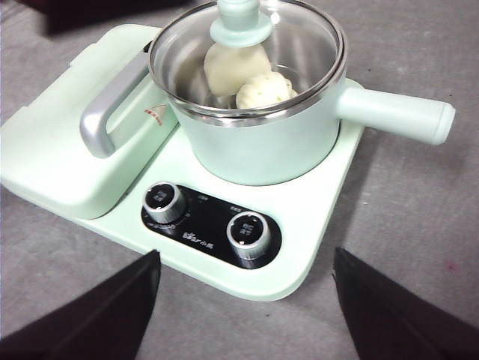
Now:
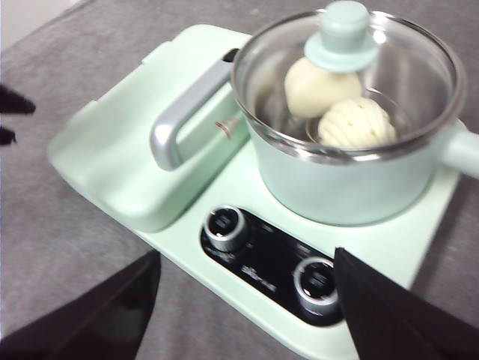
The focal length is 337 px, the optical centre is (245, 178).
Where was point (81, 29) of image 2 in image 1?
[6, 43]
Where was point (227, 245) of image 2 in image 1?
[167, 217]
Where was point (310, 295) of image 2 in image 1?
[242, 244]
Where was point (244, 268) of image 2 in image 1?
[185, 235]
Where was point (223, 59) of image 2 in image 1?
[143, 51]
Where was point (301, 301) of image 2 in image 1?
[236, 251]
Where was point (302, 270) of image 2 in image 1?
[232, 224]
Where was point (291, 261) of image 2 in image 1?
[225, 220]
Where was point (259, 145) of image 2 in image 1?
[186, 123]
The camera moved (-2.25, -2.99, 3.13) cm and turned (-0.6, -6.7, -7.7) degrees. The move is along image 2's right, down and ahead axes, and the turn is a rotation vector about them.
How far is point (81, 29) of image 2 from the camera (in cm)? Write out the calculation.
Same point in image 1: (6, 43)
Lens distortion: small
With the camera's turn undone = (6, 43) rotated by (0.6, 6.7, 7.7) degrees = (78, 22)
Disparity in y = 22 − 29 = -7 px, too small to triangulate
Depth by eye ≈ 68.5 cm
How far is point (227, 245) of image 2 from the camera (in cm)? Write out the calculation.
Same point in image 1: (167, 217)
Lens distortion: small
With the camera's turn undone = (167, 217) rotated by (0.6, 6.7, 7.7) degrees = (203, 205)
Disparity in y = 205 − 245 = -40 px
Pixels from centre = 205 − 178 = 27 px
Depth = (focal length × move down − pixels from centre × move ahead) / disparity = (337 × (-2.99) − 27 × 3.13) / (-40) = (-1007.63 − 84.51) / (-40) = -1092.14 / (-40) = 27.3 cm
